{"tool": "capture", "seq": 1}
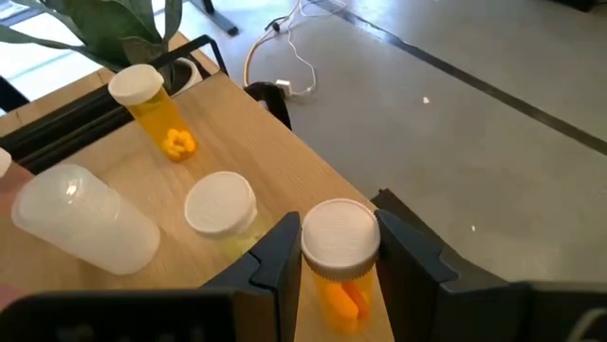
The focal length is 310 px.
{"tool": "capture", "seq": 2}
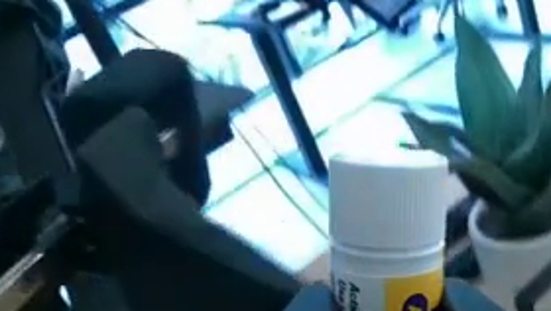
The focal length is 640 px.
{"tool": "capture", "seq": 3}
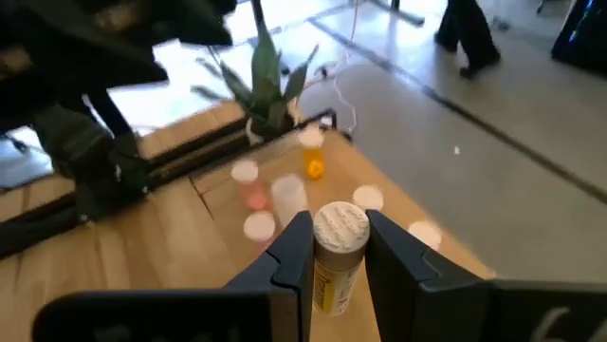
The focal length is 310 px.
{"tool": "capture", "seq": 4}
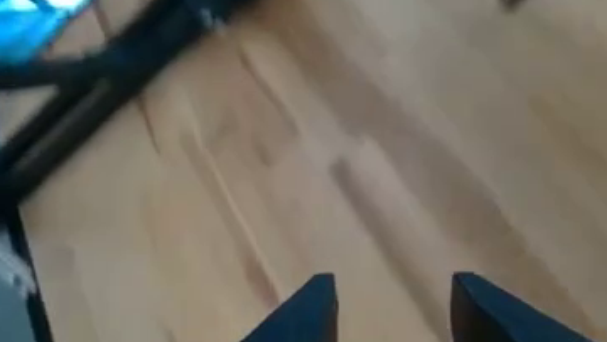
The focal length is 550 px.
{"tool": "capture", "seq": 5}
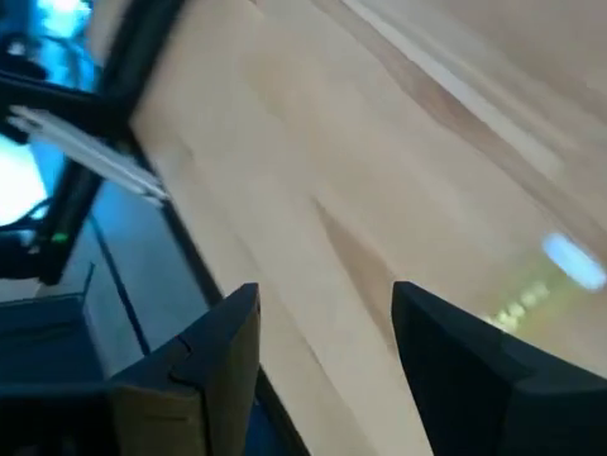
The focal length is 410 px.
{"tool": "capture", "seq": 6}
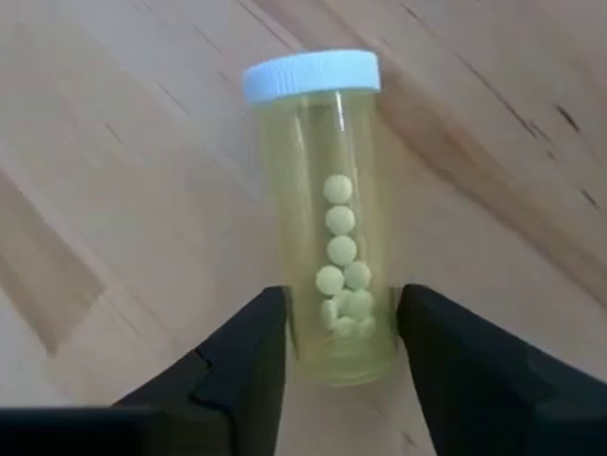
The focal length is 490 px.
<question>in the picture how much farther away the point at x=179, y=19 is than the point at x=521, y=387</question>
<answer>1.5 in.</answer>
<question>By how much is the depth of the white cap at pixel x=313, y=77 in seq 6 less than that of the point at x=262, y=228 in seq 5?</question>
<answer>9.0 in.</answer>
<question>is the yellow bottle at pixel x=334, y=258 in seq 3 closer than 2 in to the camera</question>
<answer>No.</answer>
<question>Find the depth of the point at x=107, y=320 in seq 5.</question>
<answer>81.5 in.</answer>
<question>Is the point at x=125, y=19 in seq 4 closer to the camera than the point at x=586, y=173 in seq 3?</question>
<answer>Yes.</answer>
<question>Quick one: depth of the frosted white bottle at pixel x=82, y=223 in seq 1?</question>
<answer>5.1 in.</answer>
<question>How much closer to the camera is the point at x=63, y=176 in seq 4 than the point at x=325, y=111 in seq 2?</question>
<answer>110.6 in.</answer>
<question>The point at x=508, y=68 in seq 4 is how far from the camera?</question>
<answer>15.7 in.</answer>
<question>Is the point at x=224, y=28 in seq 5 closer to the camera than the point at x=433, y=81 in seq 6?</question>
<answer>No.</answer>
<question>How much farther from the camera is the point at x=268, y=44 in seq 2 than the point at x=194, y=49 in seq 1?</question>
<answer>91.4 in.</answer>
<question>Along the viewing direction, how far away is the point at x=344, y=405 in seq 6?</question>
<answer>4.1 in.</answer>
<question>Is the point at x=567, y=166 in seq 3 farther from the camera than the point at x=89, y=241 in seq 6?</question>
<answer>Yes.</answer>
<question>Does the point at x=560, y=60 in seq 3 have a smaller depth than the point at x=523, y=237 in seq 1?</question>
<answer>No.</answer>
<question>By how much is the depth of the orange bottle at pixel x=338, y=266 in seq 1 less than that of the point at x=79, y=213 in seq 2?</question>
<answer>3.5 in.</answer>
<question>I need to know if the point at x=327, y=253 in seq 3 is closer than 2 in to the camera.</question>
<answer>No.</answer>
